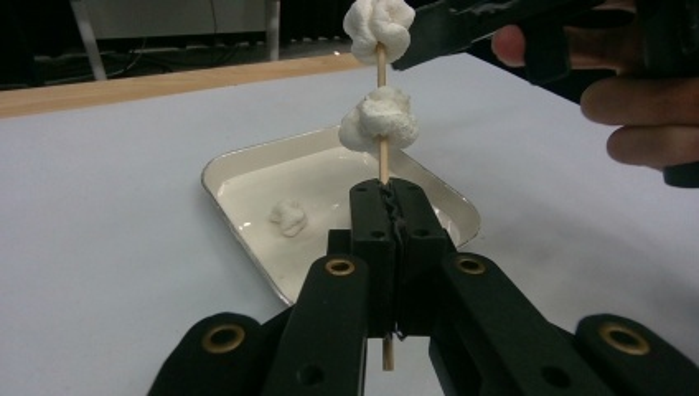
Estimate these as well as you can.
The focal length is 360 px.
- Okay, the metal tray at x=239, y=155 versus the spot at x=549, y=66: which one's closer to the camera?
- the spot at x=549, y=66
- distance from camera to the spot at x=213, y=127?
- 31.4 centimetres
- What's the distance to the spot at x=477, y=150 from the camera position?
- 34.6 centimetres
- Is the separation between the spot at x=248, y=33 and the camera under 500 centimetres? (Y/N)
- Y
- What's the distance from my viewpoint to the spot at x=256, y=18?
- 163.7 centimetres
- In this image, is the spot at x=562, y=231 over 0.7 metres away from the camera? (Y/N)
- N
